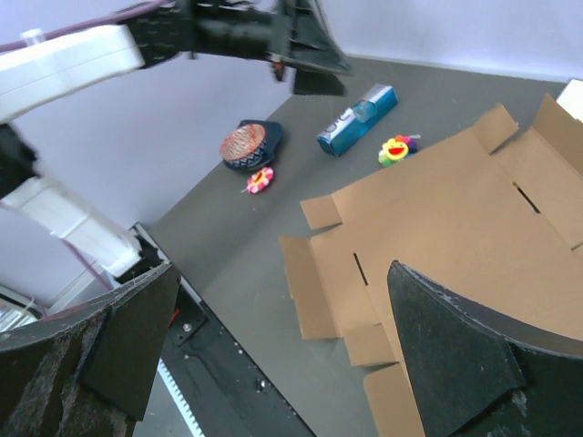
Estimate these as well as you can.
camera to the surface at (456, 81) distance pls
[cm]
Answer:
~73.3 cm
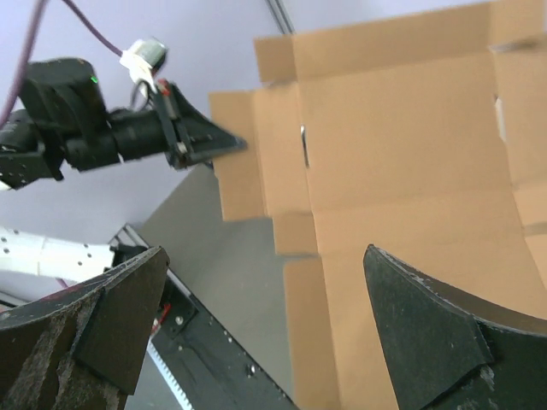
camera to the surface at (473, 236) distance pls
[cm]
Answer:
~41.5 cm
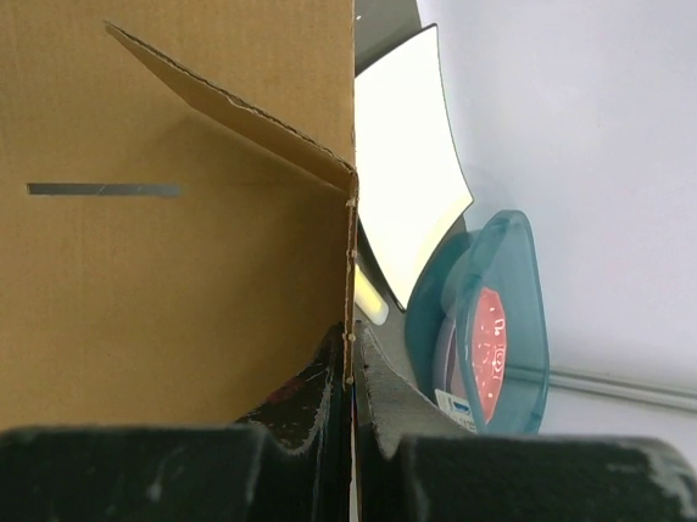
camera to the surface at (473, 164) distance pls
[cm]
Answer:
~62.0 cm
